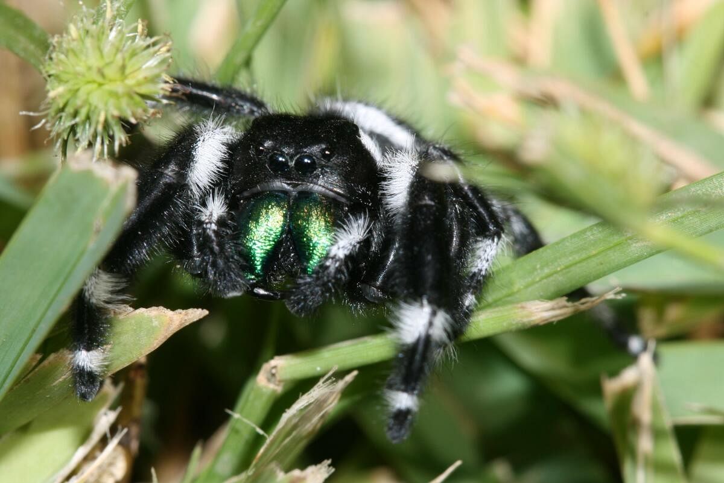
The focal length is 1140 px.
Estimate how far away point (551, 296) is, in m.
0.039
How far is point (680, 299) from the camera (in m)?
0.051
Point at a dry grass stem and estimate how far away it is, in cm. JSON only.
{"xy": [590, 104], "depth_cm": 5.5}
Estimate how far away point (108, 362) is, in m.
0.037
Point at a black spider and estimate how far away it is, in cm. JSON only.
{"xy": [311, 228], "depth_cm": 3.7}
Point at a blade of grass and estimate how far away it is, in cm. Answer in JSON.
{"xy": [390, 348], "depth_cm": 3.8}
